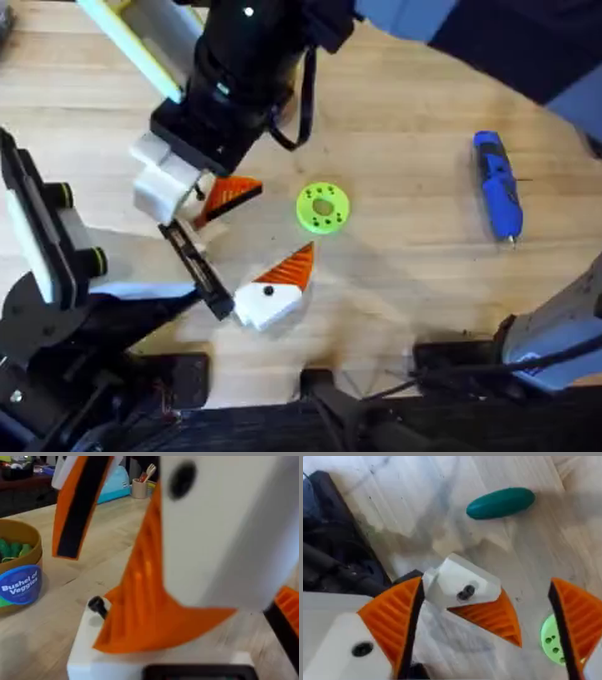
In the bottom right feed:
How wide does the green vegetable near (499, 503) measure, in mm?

Around 33 mm across.

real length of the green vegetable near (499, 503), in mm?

It measures roughly 90 mm.

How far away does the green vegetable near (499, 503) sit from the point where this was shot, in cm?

It's roughly 32.7 cm from the lens.

